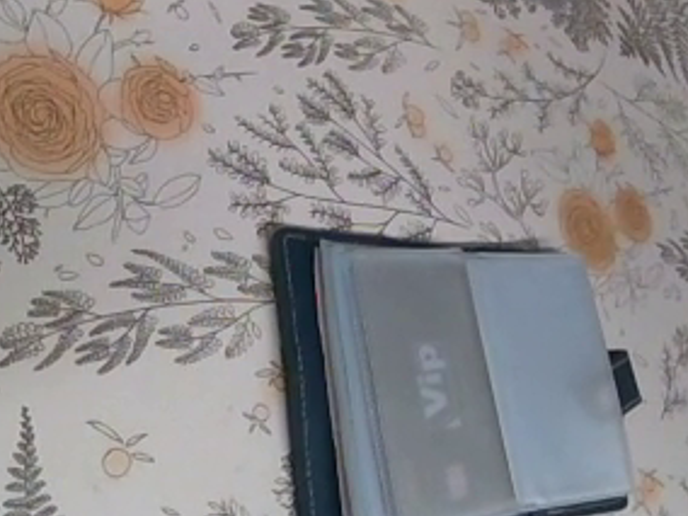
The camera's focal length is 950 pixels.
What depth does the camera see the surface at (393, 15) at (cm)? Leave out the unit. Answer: 39.3
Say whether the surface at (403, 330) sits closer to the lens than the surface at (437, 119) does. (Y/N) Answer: Y
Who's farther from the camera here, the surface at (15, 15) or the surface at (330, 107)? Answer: surface at (330, 107)
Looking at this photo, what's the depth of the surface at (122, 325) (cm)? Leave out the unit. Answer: 27.3
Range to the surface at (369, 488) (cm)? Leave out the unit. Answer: 30.2
